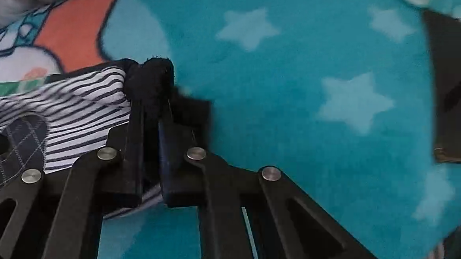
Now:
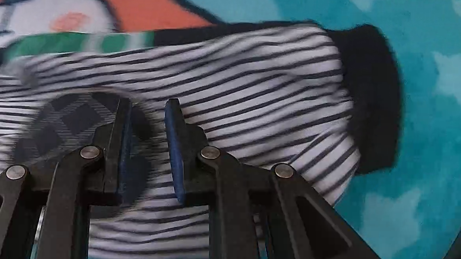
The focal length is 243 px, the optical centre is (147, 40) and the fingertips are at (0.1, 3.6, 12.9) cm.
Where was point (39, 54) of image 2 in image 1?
[2, 96]
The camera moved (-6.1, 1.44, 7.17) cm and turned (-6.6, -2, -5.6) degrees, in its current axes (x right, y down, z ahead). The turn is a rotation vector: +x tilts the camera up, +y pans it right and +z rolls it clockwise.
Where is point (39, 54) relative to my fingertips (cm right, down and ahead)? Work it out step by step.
Match in image 1: (2, 96)
Lens distortion: too large to triangulate
Depth by eye ≈ 17.4 cm
Right of the camera ≈ -8.4 cm
Down from the camera ≈ 1.0 cm
Offset = (right, down, depth) - fingertips = (-8.4, 1.0, 17.4) - (0.1, 3.6, 12.9) = (-8.5, -2.6, 4.5) cm
Between the fingers? no
